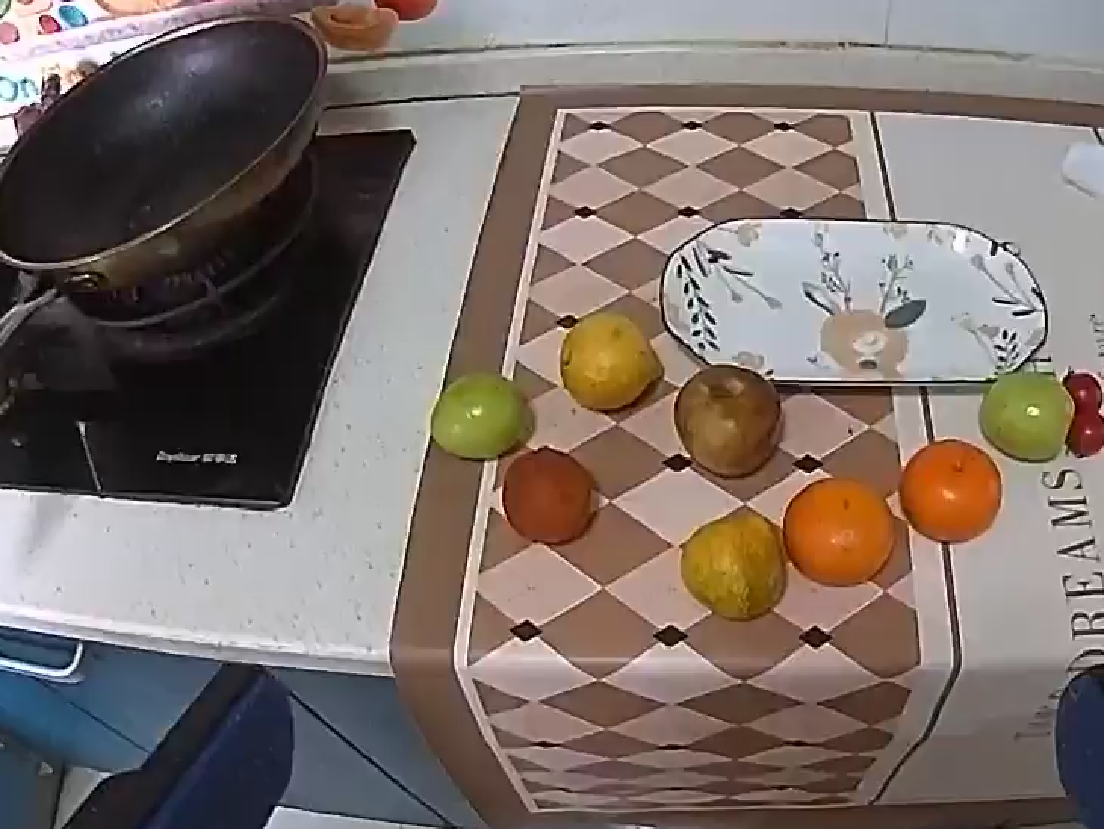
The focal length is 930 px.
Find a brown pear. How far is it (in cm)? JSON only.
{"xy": [726, 421], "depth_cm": 54.7}
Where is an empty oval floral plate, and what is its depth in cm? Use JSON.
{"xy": [853, 298], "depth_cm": 66.1}
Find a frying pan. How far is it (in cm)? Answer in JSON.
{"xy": [153, 159], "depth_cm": 70.2}
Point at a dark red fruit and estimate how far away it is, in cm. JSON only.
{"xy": [546, 495], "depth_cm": 53.1}
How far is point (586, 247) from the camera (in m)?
0.71
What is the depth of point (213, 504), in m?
0.57
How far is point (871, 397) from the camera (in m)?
0.62
